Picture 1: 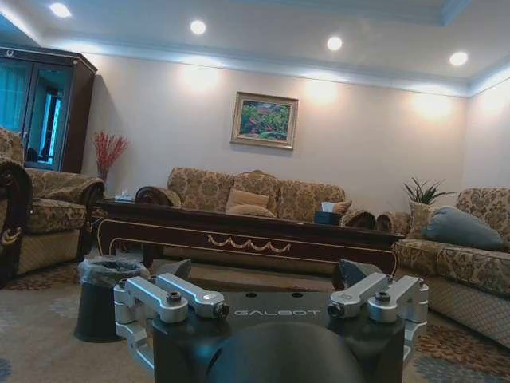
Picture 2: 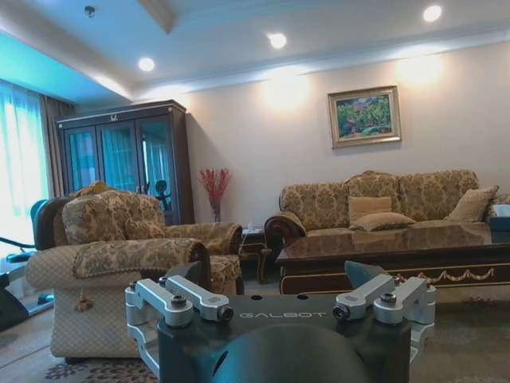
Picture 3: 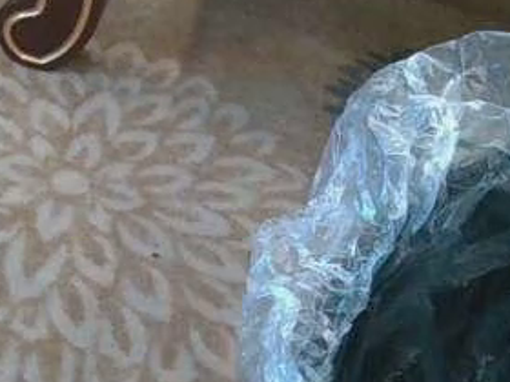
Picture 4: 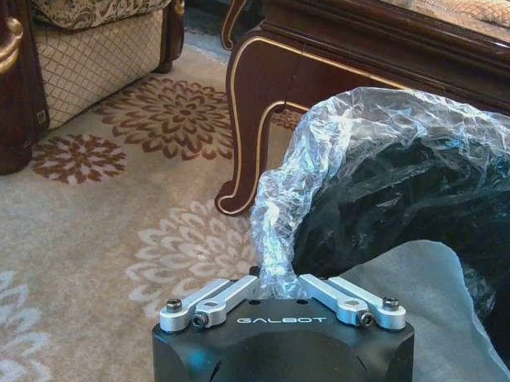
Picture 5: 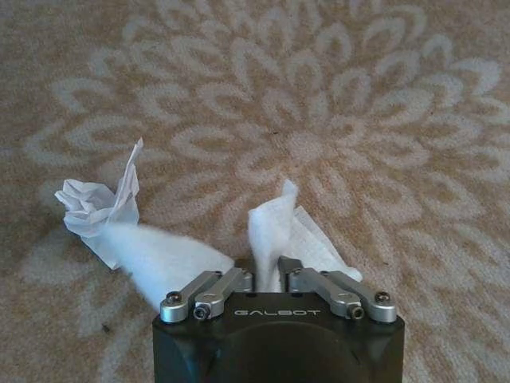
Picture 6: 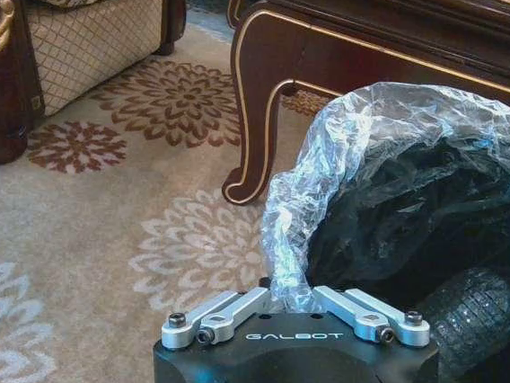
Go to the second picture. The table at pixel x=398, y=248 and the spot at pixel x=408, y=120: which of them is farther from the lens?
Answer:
I think the spot at pixel x=408, y=120.
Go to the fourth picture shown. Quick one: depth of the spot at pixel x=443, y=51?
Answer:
Approximately 0.50 meters.
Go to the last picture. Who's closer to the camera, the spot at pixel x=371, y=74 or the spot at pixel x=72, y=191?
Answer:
The spot at pixel x=371, y=74, I think.
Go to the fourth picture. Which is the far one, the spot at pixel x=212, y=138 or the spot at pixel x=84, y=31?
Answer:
The spot at pixel x=212, y=138 is farther.
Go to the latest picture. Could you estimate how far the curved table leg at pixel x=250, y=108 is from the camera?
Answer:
0.69 meters, roughly.
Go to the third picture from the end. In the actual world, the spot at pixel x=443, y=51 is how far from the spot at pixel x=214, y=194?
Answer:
Close to 0.59 meters.
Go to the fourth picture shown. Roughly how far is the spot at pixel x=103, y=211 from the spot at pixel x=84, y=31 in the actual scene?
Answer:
Around 0.46 meters, point to point.
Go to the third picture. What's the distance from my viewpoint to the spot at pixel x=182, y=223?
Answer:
Around 0.64 meters.
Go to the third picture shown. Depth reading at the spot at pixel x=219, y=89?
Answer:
It's about 0.80 meters away.
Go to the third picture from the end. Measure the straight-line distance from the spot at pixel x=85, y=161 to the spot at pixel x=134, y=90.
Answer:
Somewhere around 0.48 meters.
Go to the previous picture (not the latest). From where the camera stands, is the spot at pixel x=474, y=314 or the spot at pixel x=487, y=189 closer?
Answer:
I'd say the spot at pixel x=474, y=314.
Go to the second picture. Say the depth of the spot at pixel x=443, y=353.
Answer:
The spot at pixel x=443, y=353 sits about 1.58 meters away.
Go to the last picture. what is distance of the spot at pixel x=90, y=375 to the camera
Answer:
Its depth is about 0.50 meters.
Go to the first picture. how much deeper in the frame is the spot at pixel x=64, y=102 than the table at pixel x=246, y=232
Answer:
Roughly 1.79 meters farther from the camera.
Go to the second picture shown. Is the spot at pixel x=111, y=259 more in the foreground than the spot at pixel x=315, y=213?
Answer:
yep
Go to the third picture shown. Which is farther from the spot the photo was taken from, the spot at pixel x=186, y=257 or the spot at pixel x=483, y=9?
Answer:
The spot at pixel x=483, y=9 sits farther back.
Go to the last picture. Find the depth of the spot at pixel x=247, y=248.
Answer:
Maybe 0.75 meters.
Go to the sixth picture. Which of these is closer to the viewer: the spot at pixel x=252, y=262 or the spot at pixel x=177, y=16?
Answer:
Pretty sure it's the spot at pixel x=252, y=262.
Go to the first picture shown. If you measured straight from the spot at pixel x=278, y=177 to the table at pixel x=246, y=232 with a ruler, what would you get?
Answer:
It comes to 2.31 meters.
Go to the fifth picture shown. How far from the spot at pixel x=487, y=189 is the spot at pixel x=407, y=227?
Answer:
That's roughly 0.09 meters.
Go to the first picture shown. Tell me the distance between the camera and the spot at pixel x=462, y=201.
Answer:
About 2.74 meters from the camera.
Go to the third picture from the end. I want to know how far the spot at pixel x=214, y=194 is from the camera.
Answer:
The spot at pixel x=214, y=194 sits about 0.87 meters away.
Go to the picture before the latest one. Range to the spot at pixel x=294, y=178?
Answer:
About 0.27 meters.
